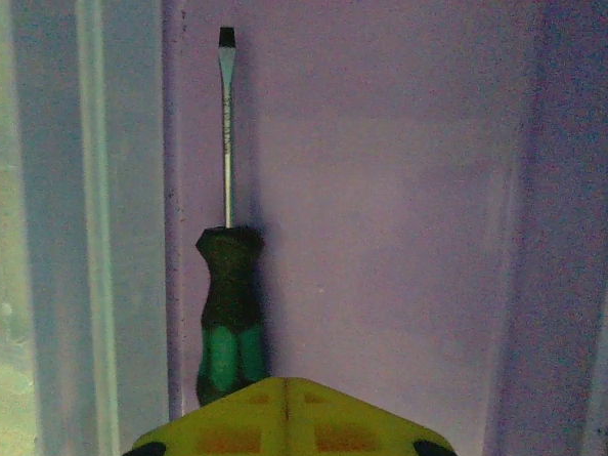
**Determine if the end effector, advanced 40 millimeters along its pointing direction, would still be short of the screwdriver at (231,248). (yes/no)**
Yes

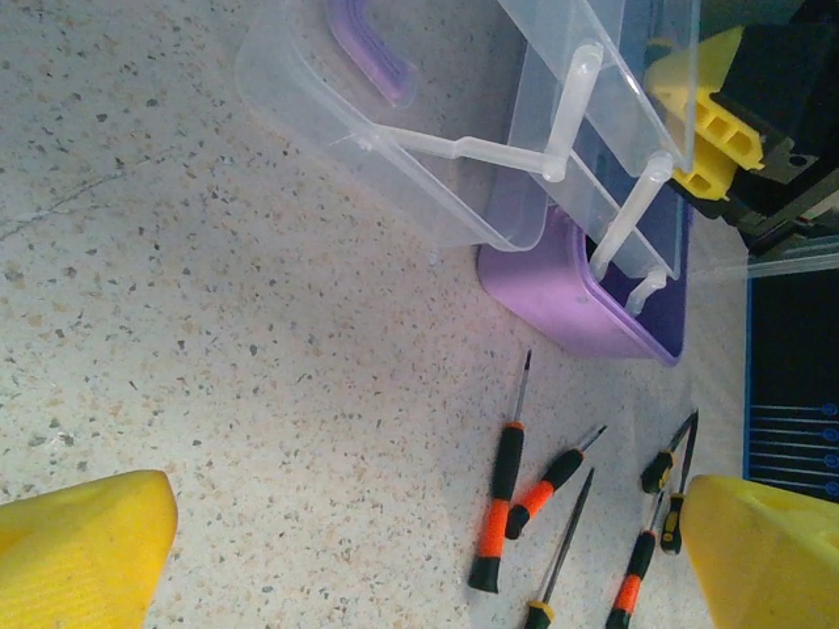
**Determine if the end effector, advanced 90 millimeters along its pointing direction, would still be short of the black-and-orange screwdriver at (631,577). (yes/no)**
Yes

